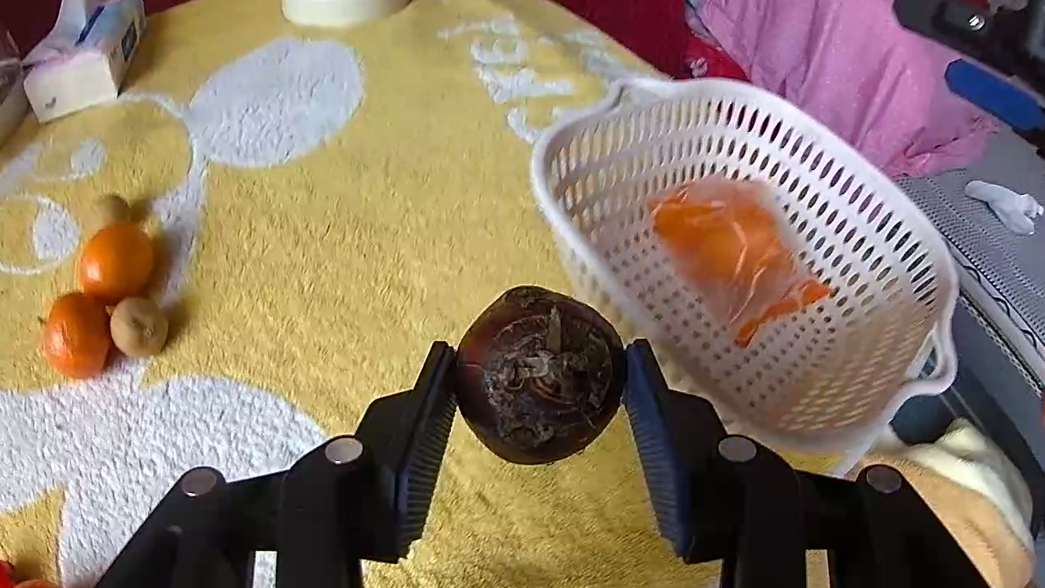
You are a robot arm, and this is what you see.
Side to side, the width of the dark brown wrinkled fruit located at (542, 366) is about 4.0cm.
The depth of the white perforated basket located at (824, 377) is 19.3cm.
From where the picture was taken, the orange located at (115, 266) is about 17.0cm away.
